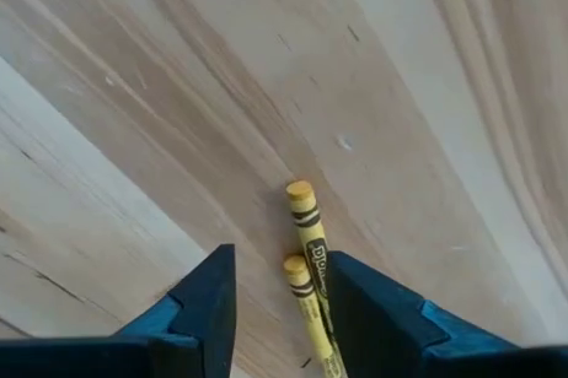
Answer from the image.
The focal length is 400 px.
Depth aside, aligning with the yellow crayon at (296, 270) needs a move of 1 cm right and 2 cm down.
